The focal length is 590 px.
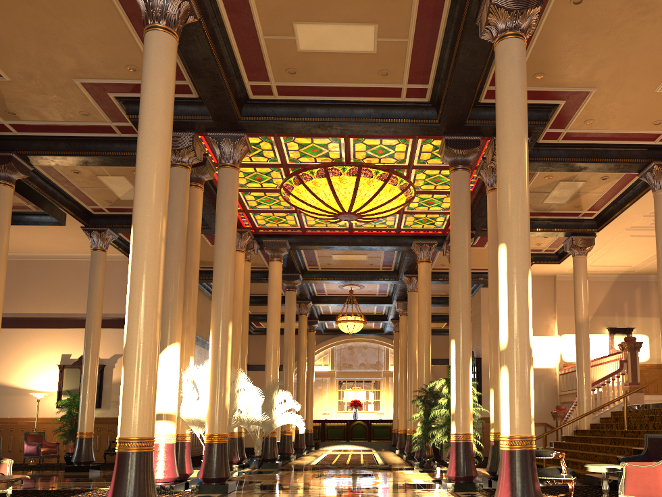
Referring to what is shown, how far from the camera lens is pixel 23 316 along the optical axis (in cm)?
1854

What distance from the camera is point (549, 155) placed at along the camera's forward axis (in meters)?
11.1

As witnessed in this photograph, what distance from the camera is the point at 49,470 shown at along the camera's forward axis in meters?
14.0

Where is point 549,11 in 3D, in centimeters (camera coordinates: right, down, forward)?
(273, -295, 782)

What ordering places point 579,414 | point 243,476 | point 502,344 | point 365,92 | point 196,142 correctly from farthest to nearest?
point 579,414 → point 243,476 → point 196,142 → point 365,92 → point 502,344

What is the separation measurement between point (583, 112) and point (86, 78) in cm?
785

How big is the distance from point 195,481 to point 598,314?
1537 cm

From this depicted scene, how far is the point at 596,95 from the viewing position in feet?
31.3

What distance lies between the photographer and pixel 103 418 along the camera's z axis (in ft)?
57.3

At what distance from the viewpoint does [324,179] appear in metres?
12.2

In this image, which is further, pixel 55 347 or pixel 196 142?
pixel 55 347

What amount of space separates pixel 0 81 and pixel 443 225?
9.74 metres

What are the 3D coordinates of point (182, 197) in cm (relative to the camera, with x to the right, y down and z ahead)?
(-247, -80, 1033)

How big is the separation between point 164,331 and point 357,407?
63.7 feet

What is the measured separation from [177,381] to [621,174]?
31.5 ft

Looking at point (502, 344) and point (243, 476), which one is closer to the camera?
point (502, 344)

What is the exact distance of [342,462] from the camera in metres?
16.4

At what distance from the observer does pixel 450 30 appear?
323 inches

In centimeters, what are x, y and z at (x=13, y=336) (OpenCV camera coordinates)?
(-946, 269, 1838)

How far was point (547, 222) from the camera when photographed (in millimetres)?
14716

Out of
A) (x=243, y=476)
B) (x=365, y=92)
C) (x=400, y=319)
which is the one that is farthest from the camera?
(x=400, y=319)

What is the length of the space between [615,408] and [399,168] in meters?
8.17

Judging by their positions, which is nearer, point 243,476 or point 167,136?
point 167,136
